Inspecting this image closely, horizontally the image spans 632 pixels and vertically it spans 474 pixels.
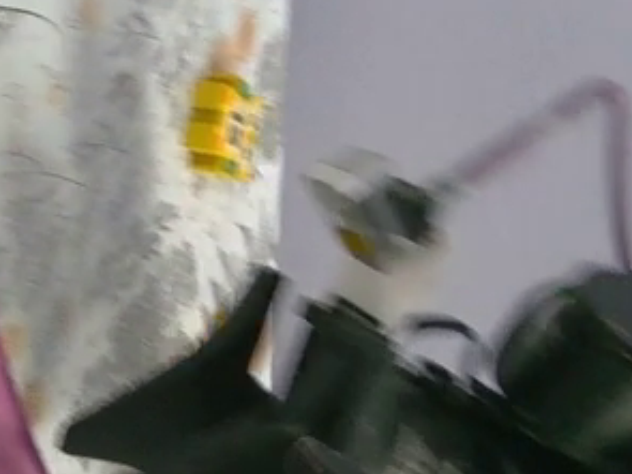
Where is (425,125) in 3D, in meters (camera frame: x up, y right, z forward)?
(0.078, 0.072, 0.705)

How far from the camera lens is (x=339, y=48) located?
69.6 cm

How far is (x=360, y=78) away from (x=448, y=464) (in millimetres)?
389

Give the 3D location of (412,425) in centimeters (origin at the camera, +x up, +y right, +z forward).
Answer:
(-7.2, 3.5, 36.3)

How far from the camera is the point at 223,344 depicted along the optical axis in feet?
1.317

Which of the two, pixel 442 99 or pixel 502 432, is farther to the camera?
pixel 442 99

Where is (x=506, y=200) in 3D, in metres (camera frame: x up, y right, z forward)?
(0.024, 0.130, 0.713)

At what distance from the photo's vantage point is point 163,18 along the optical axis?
1.510 ft

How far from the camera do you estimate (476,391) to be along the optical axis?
0.388 m

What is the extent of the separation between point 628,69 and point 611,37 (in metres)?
0.024

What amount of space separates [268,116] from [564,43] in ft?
0.638

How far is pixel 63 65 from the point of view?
0.375m

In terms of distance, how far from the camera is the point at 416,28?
679 mm

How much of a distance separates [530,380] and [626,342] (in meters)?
0.039

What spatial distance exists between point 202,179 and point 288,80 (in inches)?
7.80

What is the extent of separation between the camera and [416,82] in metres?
0.693

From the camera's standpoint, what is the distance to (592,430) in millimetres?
365

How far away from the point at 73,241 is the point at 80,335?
49 millimetres

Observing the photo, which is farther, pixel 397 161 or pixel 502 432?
pixel 397 161

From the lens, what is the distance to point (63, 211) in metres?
0.393
